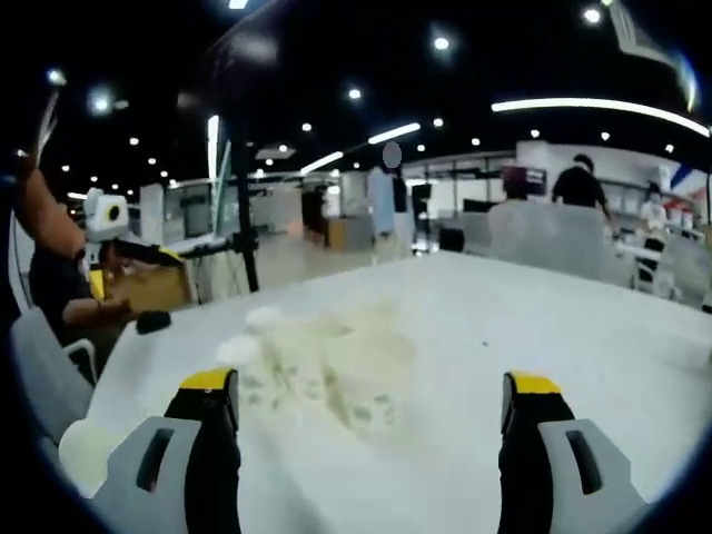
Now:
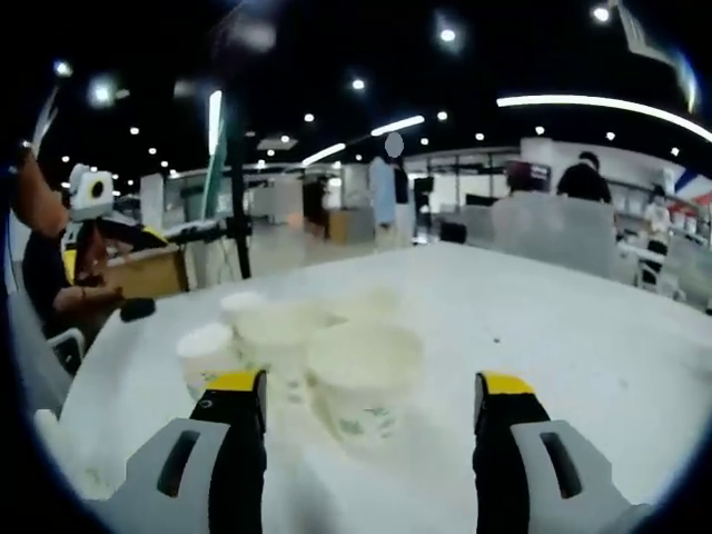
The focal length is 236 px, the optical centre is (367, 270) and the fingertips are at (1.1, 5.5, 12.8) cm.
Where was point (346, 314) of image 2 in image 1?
[352, 324]
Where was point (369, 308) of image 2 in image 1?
[372, 318]
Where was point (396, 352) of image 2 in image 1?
[396, 359]
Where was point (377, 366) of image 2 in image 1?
[381, 372]
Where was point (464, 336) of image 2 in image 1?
[460, 342]
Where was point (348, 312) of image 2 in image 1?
[354, 322]
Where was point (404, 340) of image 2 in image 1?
[404, 348]
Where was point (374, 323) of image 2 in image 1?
[377, 332]
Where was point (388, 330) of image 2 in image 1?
[390, 339]
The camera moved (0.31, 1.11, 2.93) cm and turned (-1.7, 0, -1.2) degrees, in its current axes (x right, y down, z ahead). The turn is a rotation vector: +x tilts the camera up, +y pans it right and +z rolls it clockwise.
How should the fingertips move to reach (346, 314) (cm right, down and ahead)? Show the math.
Match in image 1: (352, 324)
Lens distortion: small
Corrected for the turn = (352, 324) rotated by (1.7, 0, 1.2) degrees = (351, 316)
Shift in x = 351 - 346 = 5 px, too small to triangulate
Depth ≈ 19.0 cm
Right of the camera = (x - centre x) · depth / focal length = (346 - 367) · 19.0 / 236 = -1.7 cm
Down from the camera = (y - centre y) · depth / focal length = (314 - 270) · 19.0 / 236 = 3.5 cm
Offset = (right, down, depth) - fingertips = (-1.7, 3.5, 19.0) - (1.1, 5.5, 12.8) = (-2.8, -2.0, 6.2) cm
Between the fingers? no
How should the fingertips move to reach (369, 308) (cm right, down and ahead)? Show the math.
Match in image 1: (372, 318)
Lens distortion: small
Corrected for the turn = (372, 318) rotated by (1.7, 0, 1.2) degrees = (371, 311)
Shift in y = 311 - 308 = 3 px, too small to triangulate
Depth ≈ 20.0 cm
Right of the camera = (x - centre x) · depth / focal length = (369 - 367) · 20.0 / 236 = 0.2 cm
Down from the camera = (y - centre y) · depth / focal length = (308 - 270) · 20.0 / 236 = 3.2 cm
Offset = (right, down, depth) - fingertips = (0.2, 3.2, 20.0) - (1.1, 5.5, 12.8) = (-0.9, -2.3, 7.2) cm
Between the fingers? no
